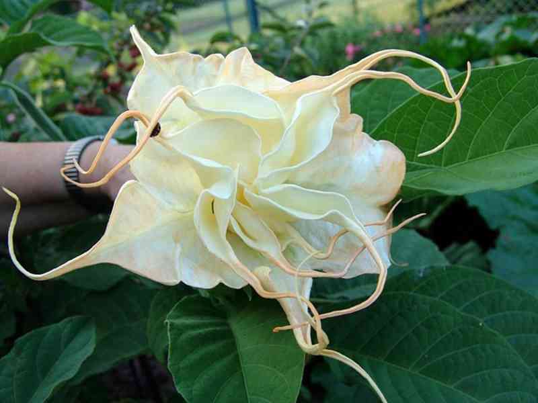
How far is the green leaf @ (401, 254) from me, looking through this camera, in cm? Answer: 95.1 centimeters.
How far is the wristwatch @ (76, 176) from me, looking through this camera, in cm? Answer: 92.7 centimeters.
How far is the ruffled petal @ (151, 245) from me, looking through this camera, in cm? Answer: 67.0 centimeters.
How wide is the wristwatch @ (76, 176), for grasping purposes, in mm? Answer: 64 millimeters.
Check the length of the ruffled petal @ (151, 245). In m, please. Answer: 0.167 meters.
